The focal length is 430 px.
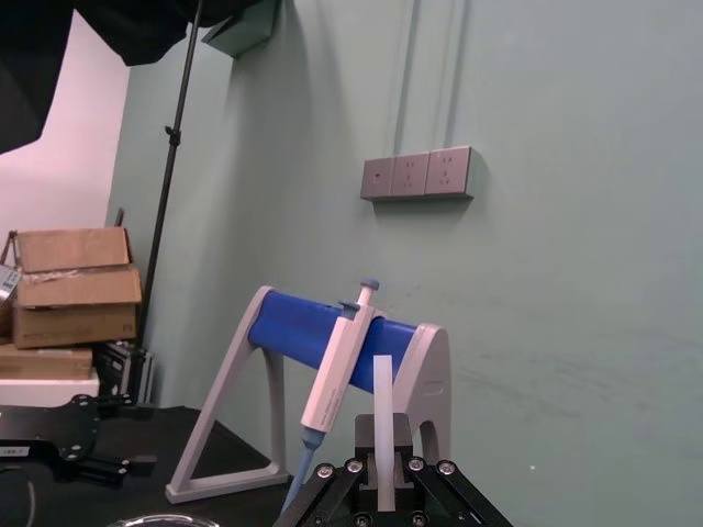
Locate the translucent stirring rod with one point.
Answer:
[382,417]

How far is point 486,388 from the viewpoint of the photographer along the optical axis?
0.73 metres

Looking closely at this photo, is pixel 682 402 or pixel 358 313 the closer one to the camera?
pixel 358 313

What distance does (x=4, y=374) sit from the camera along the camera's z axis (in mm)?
1484

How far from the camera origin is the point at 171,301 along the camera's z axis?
1.66 m

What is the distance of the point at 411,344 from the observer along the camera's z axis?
1.204 ft

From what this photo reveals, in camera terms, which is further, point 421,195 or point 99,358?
point 99,358

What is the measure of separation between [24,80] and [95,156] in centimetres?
145.6

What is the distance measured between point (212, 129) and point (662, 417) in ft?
5.13

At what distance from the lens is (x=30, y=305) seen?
5.002 ft

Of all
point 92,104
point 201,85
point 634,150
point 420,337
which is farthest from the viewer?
point 92,104

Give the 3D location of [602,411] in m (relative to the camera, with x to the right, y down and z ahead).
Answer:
(0.349, 0.199, 0.606)

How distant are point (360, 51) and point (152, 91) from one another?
1.53m

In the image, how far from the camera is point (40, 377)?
1525 millimetres

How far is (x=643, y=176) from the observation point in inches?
23.98

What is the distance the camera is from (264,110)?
134.8 cm

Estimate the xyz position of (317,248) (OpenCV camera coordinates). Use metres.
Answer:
(-0.094, -0.054, 1.084)

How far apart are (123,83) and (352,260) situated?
85.80 inches
